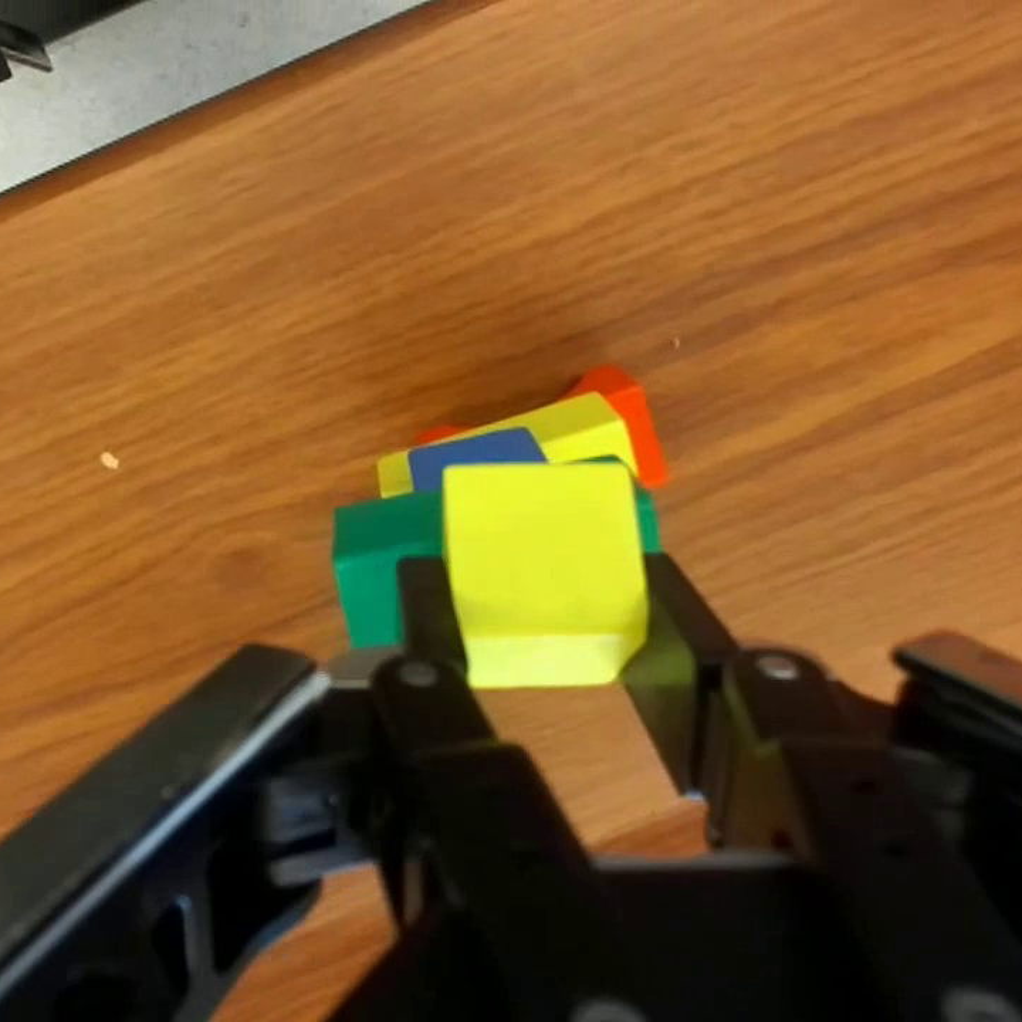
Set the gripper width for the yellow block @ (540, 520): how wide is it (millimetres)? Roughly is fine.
29

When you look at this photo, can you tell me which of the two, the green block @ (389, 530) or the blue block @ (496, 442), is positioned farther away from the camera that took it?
blue block

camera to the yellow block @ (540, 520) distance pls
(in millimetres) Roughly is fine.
161

